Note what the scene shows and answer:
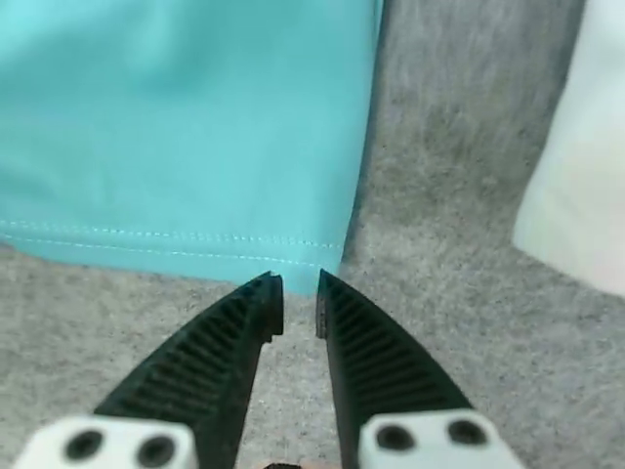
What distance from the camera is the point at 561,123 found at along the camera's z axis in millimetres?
85

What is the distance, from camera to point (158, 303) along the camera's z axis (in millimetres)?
160

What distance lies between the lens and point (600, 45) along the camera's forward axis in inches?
3.02

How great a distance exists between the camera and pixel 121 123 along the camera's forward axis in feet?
0.419

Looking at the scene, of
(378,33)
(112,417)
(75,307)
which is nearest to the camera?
(112,417)

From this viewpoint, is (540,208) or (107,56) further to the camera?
(107,56)

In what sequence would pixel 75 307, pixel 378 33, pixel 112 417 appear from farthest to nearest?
pixel 75 307 → pixel 378 33 → pixel 112 417

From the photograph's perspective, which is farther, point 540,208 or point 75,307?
point 75,307

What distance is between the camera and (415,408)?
0.084m

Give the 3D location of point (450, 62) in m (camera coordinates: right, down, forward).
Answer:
(0.038, -0.044, 0.116)

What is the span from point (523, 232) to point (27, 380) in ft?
0.613

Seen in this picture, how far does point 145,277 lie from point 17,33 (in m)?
0.081

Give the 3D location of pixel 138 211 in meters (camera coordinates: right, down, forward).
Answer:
(-0.054, -0.006, 0.142)

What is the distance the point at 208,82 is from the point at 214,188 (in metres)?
0.032

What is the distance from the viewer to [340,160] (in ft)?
0.426

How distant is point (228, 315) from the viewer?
11.2cm

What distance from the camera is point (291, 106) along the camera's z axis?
0.406 feet

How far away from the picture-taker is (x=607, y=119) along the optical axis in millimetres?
74

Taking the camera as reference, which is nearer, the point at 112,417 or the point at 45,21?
the point at 112,417

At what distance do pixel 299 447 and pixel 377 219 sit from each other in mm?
120

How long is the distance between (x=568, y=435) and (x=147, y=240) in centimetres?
18.7

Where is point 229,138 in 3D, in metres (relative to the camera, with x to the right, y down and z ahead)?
(-0.022, -0.027, 0.129)

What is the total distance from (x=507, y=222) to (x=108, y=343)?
0.147m
